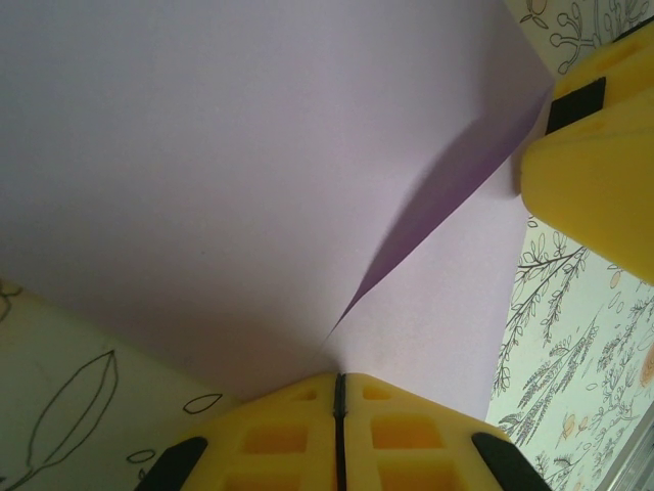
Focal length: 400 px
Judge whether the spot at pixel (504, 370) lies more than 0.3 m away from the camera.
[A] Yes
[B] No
[B] No

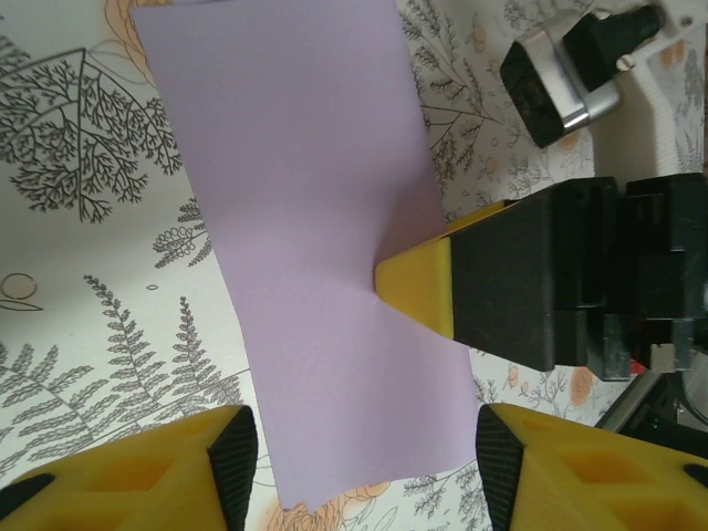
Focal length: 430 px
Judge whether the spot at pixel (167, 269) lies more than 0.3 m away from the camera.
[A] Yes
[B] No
[B] No

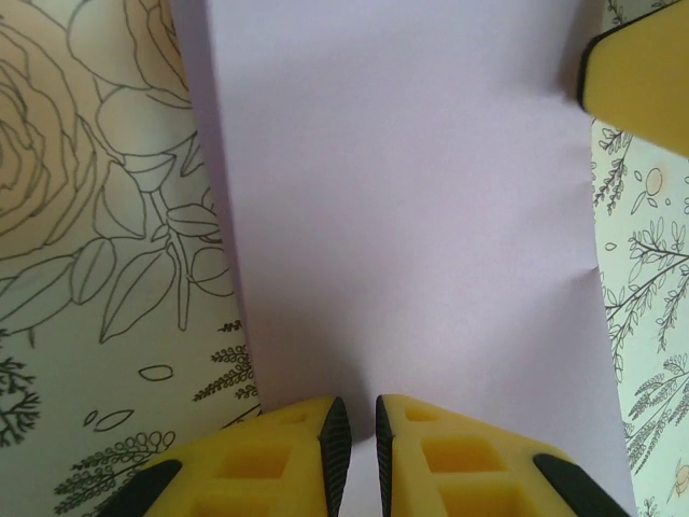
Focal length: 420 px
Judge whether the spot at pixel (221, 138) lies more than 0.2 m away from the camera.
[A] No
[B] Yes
[A] No

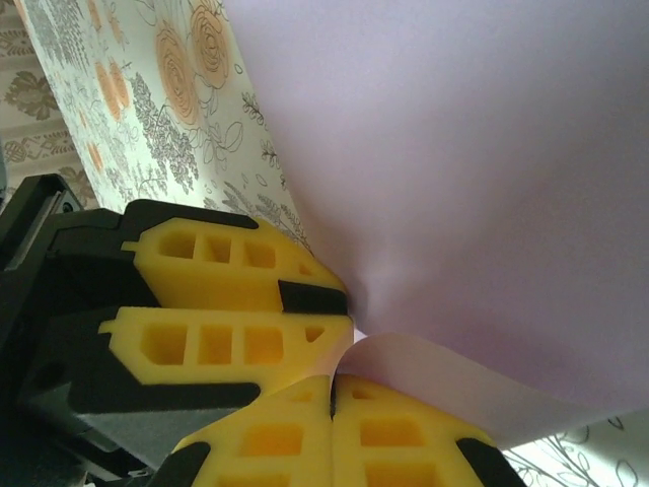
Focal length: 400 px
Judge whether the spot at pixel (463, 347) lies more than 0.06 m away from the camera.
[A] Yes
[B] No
[A] Yes

